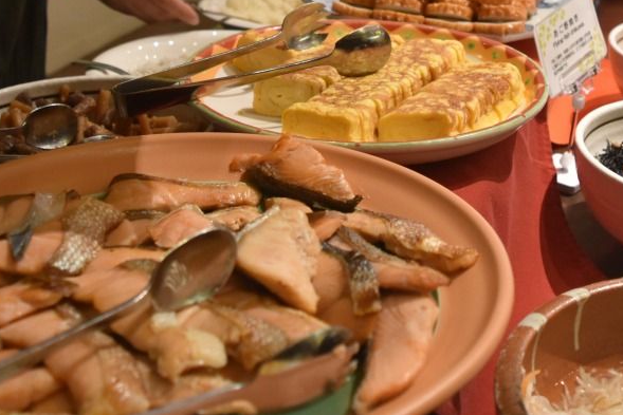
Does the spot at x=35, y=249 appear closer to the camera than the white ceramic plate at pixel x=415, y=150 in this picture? yes
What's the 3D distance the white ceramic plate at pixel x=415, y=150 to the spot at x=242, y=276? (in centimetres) 27.5 cm
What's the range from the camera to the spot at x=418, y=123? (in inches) 40.3 in
